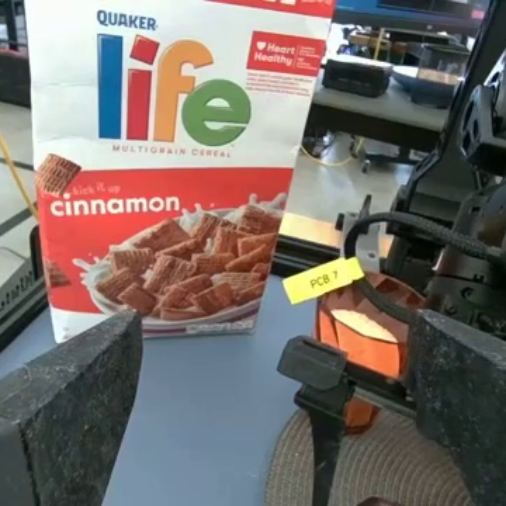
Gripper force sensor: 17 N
**Is the cereal box at <172, 167> less than 13 centimetres from where the fingers end? (yes/no)**
no

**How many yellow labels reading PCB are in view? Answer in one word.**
One

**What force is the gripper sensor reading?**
The gripper force sensor reads 17 N.

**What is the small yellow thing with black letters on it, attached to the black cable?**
A yellow label

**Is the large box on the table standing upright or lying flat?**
Standing upright

